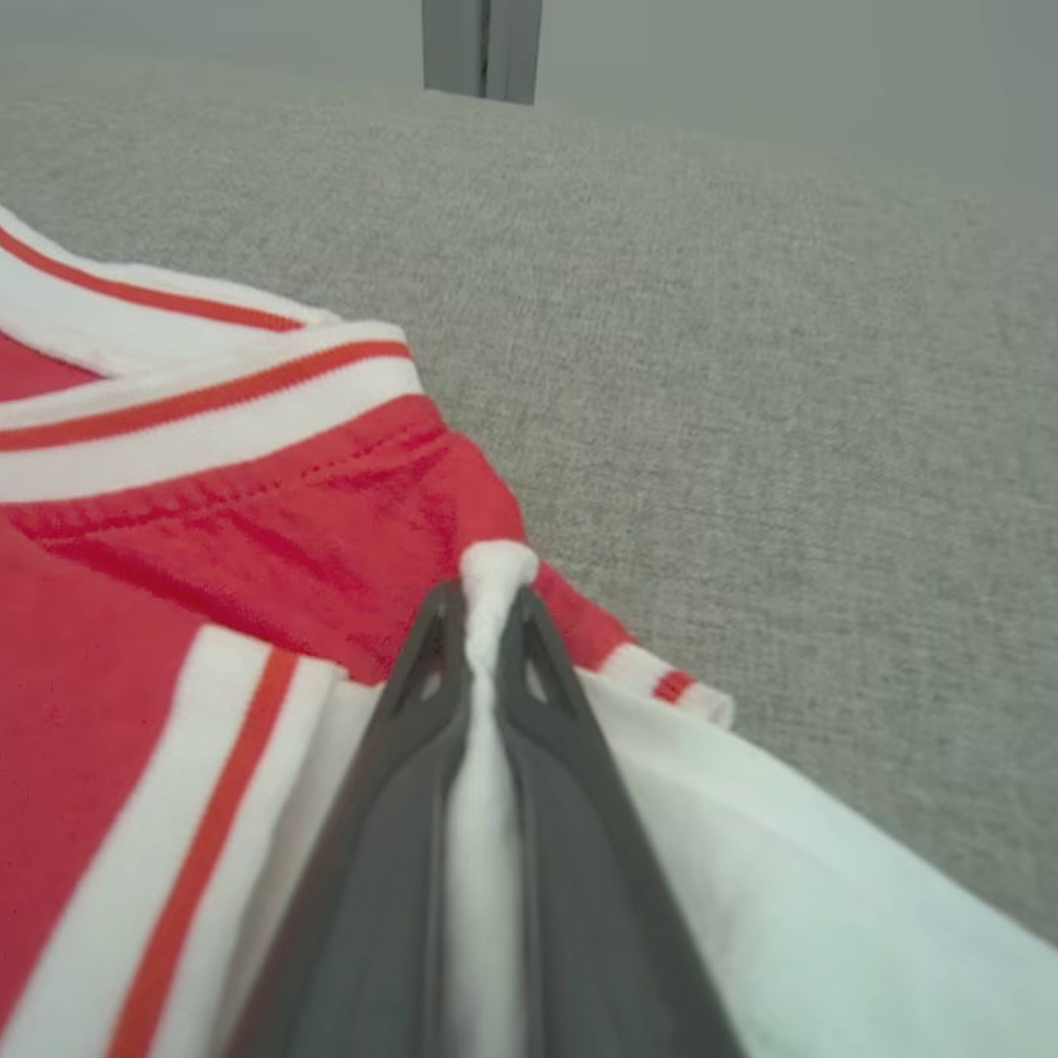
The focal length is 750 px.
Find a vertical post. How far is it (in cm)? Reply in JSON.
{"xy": [469, 46], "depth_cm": 47.4}
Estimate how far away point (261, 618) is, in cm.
9.7
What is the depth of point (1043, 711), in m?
0.098
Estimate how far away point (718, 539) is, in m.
0.112
